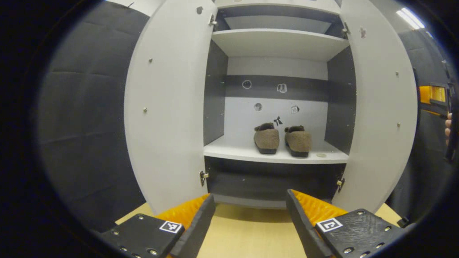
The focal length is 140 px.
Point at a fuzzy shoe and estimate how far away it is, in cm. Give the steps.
Position in the image: (266, 138)
Endpoints: (254, 138), (279, 138)
Apparent span = 279 - 254 = 25 px
Actual span: about 8.0 cm
Depth = focal length * actual span / apparent span = 140 * 8.0 / 25 = 44.8 cm
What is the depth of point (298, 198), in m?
0.12
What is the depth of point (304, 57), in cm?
55.7
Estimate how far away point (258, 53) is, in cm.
58.7
